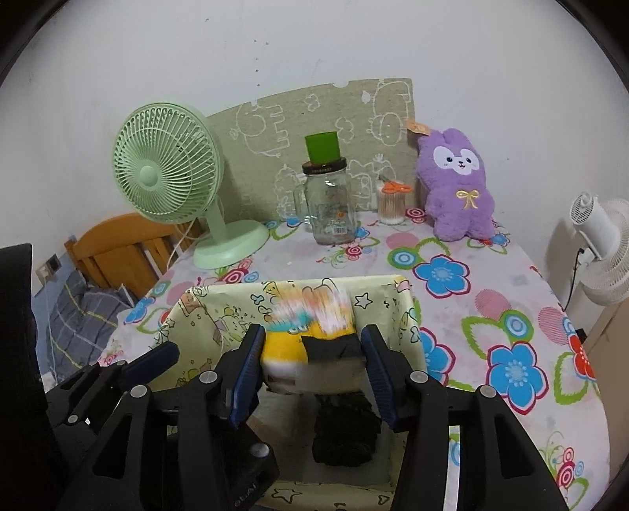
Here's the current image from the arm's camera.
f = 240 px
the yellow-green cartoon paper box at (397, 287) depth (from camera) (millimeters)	165
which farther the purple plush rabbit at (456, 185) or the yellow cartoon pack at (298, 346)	purple plush rabbit
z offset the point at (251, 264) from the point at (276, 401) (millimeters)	219
